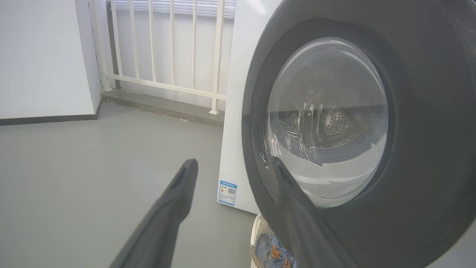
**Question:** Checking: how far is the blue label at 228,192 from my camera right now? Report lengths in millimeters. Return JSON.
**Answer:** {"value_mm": 705}

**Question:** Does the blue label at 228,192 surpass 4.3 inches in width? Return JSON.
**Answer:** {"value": false}

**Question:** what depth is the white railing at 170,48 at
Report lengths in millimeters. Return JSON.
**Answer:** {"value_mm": 1455}

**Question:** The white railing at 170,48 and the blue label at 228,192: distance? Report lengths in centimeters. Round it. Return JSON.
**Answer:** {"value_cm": 132}

